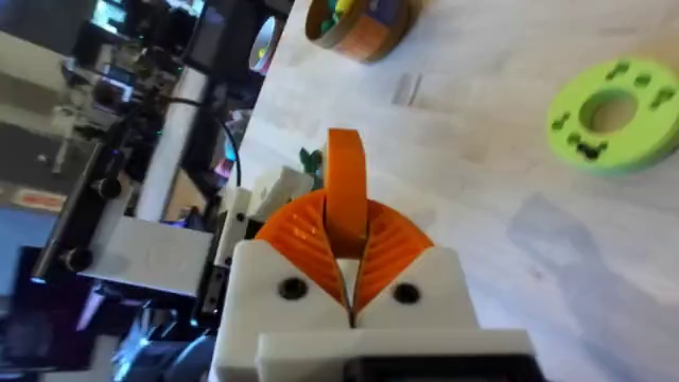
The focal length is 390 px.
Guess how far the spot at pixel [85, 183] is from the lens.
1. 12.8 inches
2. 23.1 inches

1

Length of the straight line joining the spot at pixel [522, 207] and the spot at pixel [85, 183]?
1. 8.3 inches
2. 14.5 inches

2

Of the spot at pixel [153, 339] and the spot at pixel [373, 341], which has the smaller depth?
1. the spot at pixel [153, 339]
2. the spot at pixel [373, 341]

2

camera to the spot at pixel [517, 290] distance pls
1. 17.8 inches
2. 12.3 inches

2

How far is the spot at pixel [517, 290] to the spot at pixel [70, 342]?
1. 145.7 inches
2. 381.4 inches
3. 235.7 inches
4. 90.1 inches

4

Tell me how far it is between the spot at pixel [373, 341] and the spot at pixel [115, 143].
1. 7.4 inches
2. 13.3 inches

2

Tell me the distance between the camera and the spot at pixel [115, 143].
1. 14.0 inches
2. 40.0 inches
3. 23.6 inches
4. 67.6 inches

1

